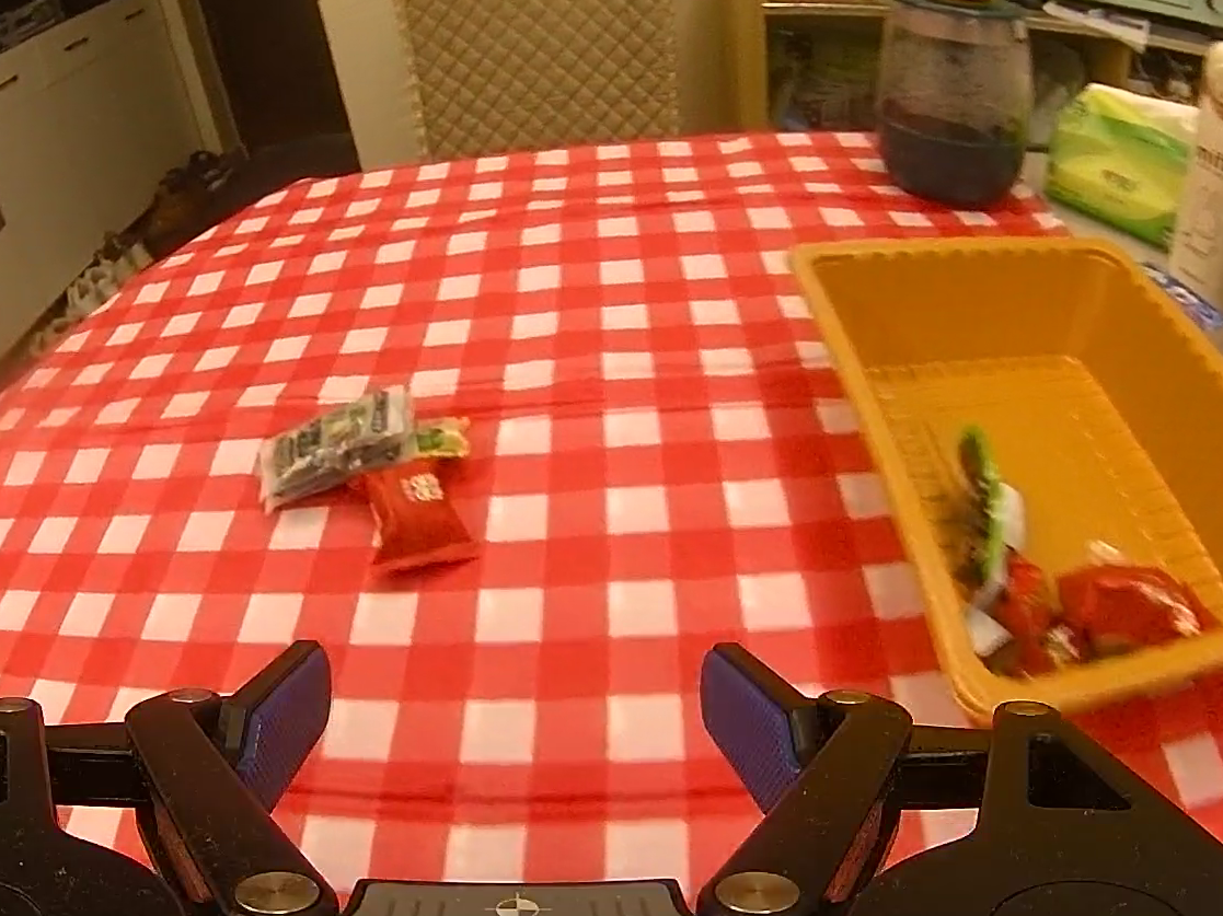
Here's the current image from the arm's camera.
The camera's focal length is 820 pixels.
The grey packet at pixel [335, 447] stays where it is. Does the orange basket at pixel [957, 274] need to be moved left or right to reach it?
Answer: Left
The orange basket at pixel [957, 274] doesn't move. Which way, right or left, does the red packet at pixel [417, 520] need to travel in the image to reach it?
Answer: Right
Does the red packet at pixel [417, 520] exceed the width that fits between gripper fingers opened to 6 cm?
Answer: Nope
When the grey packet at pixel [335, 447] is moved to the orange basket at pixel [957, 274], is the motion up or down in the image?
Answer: Up
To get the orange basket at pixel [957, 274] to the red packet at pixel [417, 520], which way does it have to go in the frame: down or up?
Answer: Down
